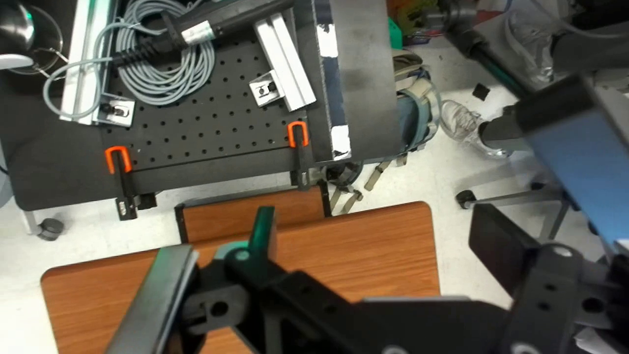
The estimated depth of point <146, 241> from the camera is 50.4 in.
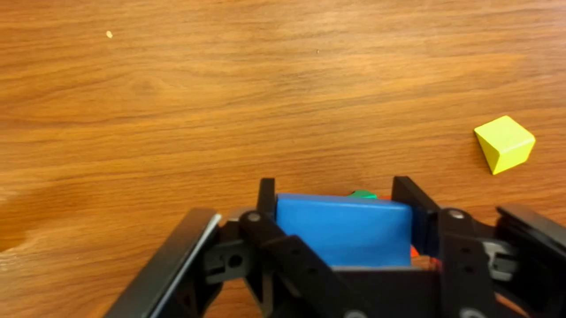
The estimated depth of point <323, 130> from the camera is 10.4 in.
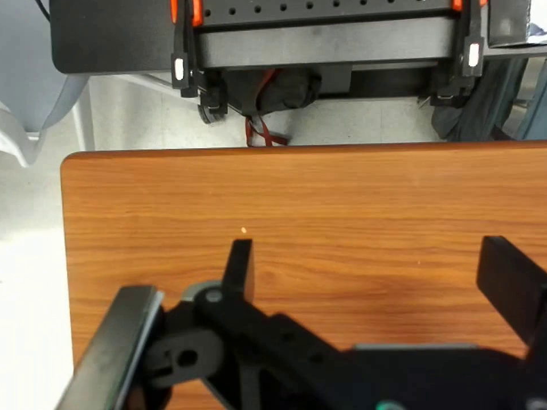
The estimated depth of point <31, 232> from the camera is 52.9 in.
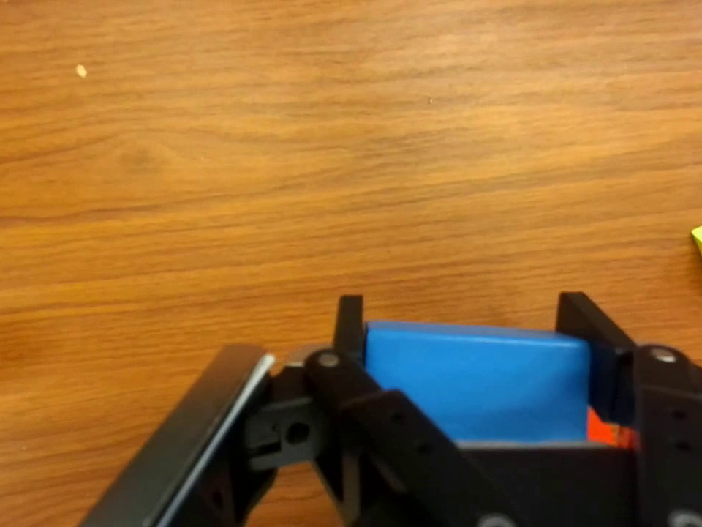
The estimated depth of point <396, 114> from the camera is 10.2 in.
